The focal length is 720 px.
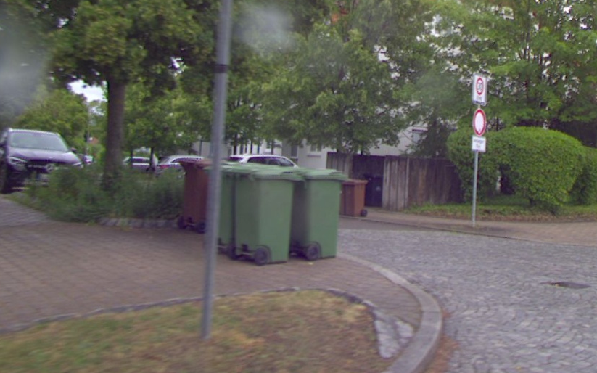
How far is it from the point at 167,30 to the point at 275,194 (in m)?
2.70

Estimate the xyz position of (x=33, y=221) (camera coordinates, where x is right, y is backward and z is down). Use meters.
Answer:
(-3.89, -11.08, 0.48)

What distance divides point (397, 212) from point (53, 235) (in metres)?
11.1

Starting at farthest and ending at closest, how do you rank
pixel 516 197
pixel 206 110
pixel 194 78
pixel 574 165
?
pixel 206 110 > pixel 516 197 > pixel 574 165 > pixel 194 78

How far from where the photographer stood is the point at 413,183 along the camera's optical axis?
20413 mm

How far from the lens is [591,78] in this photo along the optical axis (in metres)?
19.9

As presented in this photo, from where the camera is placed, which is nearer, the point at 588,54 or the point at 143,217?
the point at 143,217

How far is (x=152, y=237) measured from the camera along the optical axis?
9.99 metres

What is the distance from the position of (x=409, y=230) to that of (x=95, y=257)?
7.09 meters

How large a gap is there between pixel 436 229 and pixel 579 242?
2.87 metres

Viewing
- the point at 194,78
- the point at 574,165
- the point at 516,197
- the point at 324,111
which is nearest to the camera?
the point at 194,78

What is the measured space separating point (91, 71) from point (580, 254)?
7.26 metres

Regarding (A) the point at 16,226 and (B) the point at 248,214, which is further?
(A) the point at 16,226

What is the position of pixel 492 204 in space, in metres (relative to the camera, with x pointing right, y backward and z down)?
(5.34, -19.48, 0.48)

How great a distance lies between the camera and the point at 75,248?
28.6ft

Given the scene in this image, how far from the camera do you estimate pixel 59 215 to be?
12.1m

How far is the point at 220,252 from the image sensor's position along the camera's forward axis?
8.94 meters

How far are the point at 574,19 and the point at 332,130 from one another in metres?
8.75

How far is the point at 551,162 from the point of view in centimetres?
1830

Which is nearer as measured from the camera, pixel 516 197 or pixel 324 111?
pixel 516 197

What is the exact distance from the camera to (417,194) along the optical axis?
20.5 m

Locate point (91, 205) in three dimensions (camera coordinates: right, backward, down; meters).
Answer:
(-3.26, -11.84, 0.28)

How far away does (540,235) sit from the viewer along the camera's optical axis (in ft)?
46.7
